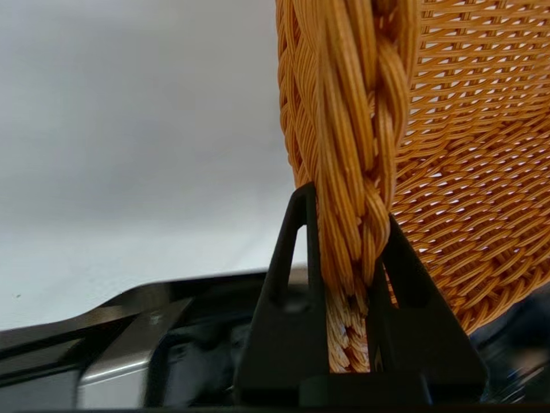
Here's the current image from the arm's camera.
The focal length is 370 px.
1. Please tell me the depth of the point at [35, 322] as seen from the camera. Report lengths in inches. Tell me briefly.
Maybe 10.3 inches.
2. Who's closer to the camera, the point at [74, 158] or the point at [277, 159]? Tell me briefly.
Closer: the point at [74, 158]
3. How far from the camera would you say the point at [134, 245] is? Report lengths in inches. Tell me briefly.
Depth: 10.7 inches.
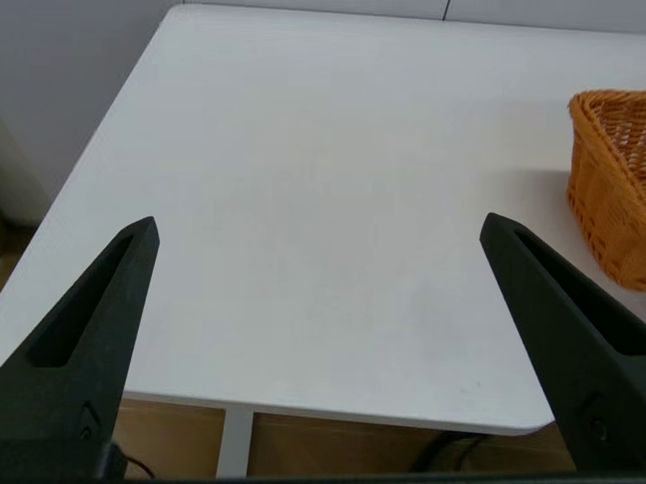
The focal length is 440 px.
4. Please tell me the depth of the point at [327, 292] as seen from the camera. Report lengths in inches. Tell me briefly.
Maybe 13.7 inches.
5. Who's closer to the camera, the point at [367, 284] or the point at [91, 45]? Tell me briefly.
Closer: the point at [367, 284]
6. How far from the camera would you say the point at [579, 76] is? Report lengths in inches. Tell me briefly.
Depth: 24.0 inches.
